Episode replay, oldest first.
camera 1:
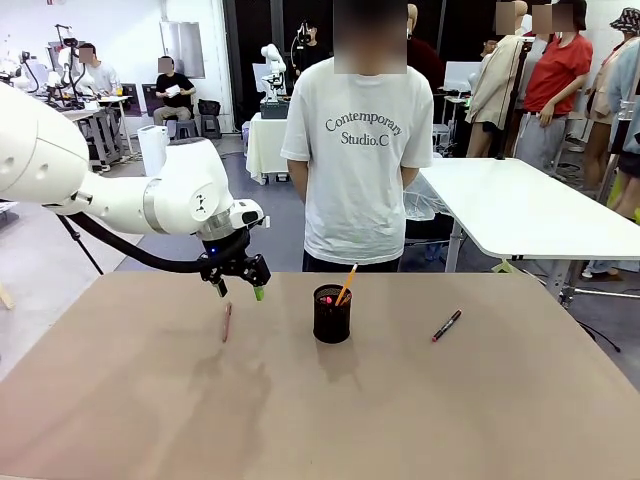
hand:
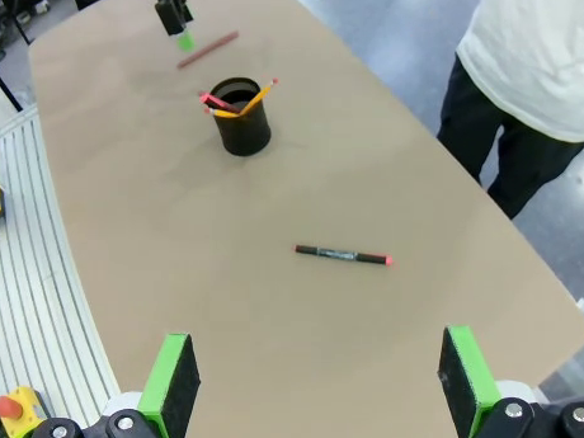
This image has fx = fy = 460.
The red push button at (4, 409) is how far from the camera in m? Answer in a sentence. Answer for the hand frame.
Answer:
The red push button at (4, 409) appears at a camera distance of 0.611 meters.
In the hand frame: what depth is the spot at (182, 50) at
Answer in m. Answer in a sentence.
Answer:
The spot at (182, 50) is at a depth of 0.879 meters.
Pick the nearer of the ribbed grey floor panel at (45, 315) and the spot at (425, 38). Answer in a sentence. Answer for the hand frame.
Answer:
The ribbed grey floor panel at (45, 315) and the spot at (425, 38) differ in depth, and the closer of them is the ribbed grey floor panel at (45, 315).
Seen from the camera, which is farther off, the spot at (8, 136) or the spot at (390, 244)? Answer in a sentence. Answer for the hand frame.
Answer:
Between the spot at (8, 136) and the spot at (390, 244), the greater distance from the camera belongs to the spot at (8, 136).
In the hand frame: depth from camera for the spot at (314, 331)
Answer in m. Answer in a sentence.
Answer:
In camera coordinates, the spot at (314, 331) has a depth of 0.590 meters.
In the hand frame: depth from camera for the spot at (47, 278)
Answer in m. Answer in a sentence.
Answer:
The range from the camera to the spot at (47, 278) is 0.835 meters.
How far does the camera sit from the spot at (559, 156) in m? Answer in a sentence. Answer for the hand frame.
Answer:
The photo places the spot at (559, 156) at a depth of 0.893 meters.
